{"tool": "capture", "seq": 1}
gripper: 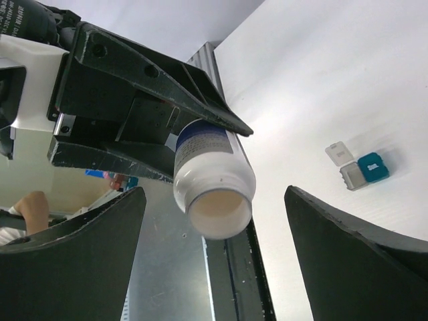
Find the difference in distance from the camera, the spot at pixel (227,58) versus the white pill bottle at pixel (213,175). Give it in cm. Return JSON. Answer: {"answer_cm": 58.0}
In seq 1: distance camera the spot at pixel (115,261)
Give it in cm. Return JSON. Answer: {"answer_cm": 10.7}
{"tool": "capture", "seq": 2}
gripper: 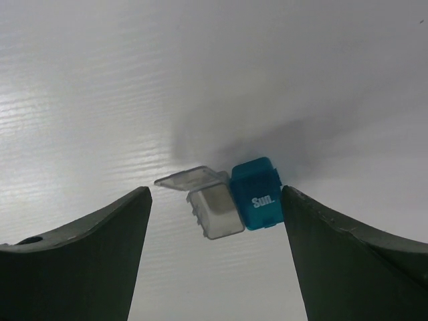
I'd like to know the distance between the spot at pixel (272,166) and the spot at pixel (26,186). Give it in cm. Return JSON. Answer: {"answer_cm": 18.1}
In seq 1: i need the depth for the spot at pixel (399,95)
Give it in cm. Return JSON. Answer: {"answer_cm": 38.7}
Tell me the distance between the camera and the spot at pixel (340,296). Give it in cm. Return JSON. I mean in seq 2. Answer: {"answer_cm": 7.9}
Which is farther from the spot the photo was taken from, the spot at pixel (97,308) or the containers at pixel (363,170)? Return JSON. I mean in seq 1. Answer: {"answer": "containers at pixel (363,170)"}
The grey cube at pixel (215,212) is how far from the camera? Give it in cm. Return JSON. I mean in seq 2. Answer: {"answer_cm": 17.1}
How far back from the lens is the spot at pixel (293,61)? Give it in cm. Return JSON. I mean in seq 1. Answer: {"answer_cm": 54.7}
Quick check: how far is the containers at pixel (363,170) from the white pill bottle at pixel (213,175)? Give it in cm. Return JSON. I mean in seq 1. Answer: {"answer_cm": 31.9}
